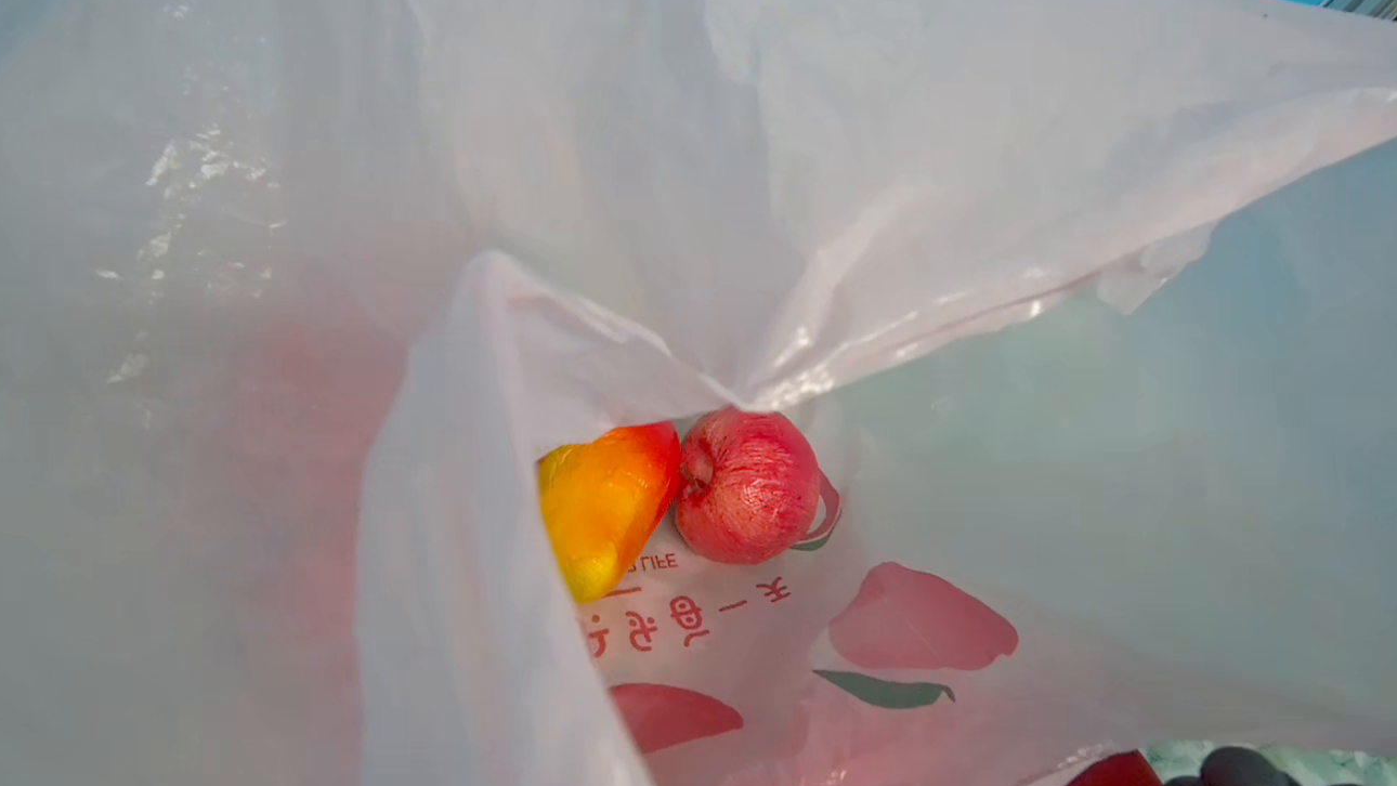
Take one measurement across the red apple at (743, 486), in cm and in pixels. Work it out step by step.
Physical span ≈ 5.4 cm
Opposite edges: (682, 479), (822, 497)
Span in the image = sqrt((822 - 682)^2 + (497 - 479)^2) = 141 px
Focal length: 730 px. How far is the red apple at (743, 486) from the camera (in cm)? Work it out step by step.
Distance from the camera = focal length * physical span / span in the image = 730 * 5.4 / 141 = 28.0 cm
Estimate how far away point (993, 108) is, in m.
0.097
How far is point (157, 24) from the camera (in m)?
0.135
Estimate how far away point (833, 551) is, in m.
0.296
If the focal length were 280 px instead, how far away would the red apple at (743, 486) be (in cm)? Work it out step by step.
Distance from the camera = focal length * physical span / span in the image = 280 * 5.4 / 141 = 10.7 cm
